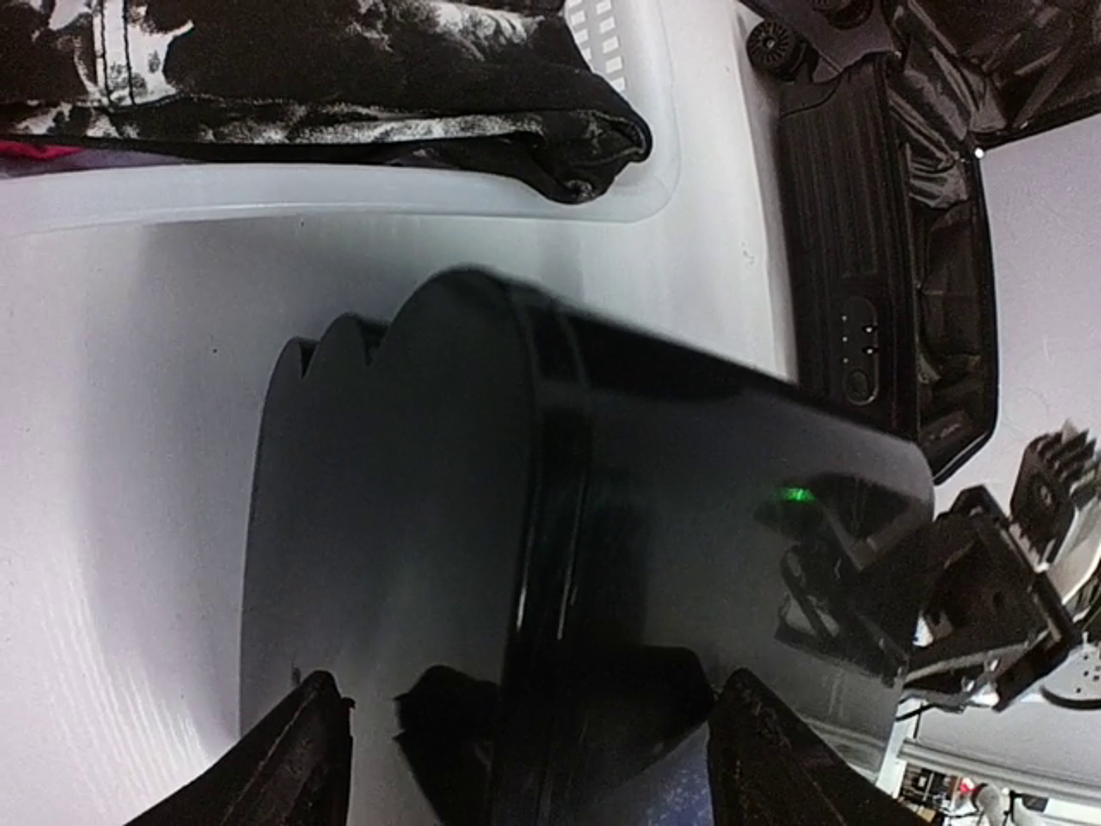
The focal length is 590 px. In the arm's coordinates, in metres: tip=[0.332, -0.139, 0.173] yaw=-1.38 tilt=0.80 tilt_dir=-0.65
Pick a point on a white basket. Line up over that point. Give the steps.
White basket: pixel (621, 33)
Where the gripper would land: (530, 706)
Offset right in the picture: about 0.093 m
Offset up in the picture: about 0.211 m
Picture right, in the arm's axes = (cos(yaw), sin(yaw)) = (cos(-1.38), sin(-1.38)) = (0.190, -0.982)
Picture up, in the arm's axes = (-sin(yaw), cos(yaw)) = (0.982, 0.190)
Move = offset right * picture right + offset up * picture up = 0.093 * (0.190, -0.982) + 0.211 * (0.982, 0.190) = (0.225, -0.051) m
Target = tip + move = (0.332, -0.139) + (0.225, -0.051) = (0.557, -0.190) m
Distance to move = sqrt(0.225^2 + (-0.051)^2) = 0.231 m
Lined up before moving (within 0.02 m)? 0.231 >= 0.02, so no
